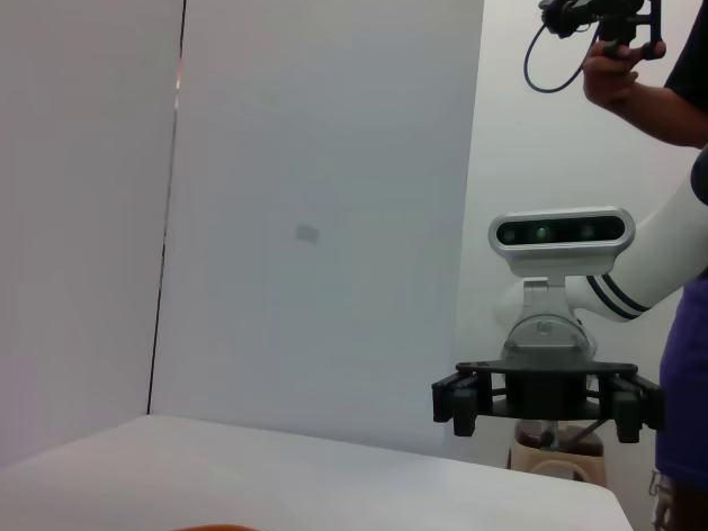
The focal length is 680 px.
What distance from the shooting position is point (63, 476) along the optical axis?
69.0cm

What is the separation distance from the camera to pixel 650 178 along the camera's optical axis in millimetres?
2362

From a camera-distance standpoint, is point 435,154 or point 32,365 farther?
point 435,154

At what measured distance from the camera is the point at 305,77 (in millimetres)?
891

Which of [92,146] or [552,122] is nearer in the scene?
[92,146]

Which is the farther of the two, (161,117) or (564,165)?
(564,165)

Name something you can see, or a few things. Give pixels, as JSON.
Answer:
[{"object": "person", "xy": [679, 97]}]

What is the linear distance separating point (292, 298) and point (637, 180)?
182.3 centimetres

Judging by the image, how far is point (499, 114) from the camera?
2400mm

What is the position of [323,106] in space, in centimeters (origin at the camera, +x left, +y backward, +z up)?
(4.0, -89.3, 20.7)

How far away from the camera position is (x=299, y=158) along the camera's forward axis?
90.0cm

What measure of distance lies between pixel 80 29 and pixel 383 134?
0.37m

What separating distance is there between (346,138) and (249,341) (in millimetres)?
300

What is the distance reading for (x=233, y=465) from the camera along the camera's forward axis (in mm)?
772

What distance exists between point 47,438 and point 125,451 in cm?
8.4

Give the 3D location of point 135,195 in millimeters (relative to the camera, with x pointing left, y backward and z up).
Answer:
(270, -848, 87)

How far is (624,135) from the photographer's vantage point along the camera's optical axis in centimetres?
235.8

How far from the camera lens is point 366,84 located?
886 mm
